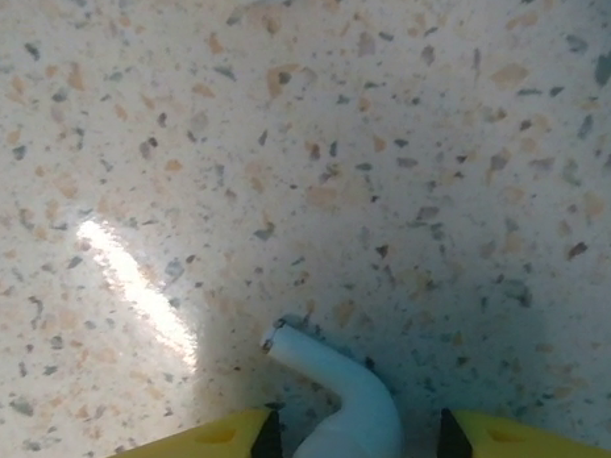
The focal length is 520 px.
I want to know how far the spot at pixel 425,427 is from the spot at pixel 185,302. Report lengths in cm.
about 5 cm
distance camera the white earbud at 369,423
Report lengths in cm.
about 8 cm
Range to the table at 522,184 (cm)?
about 8 cm
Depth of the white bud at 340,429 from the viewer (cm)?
about 8 cm
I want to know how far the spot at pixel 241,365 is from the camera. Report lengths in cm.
about 9 cm
